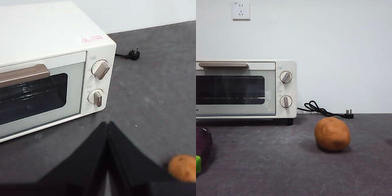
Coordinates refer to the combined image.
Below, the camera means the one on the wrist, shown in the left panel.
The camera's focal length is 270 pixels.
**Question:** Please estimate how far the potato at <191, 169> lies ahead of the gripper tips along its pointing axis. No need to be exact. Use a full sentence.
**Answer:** In the pointing direction, the distance still to close between the jaws and the potato at <191, 169> is 29cm.

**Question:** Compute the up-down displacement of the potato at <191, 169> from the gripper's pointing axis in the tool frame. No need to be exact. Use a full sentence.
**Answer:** Aligning the fingers with the potato at <191, 169>, as seen in the wrist camera, takes a vertical move of 26cm down.

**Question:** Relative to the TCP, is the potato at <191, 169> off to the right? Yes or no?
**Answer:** Yes

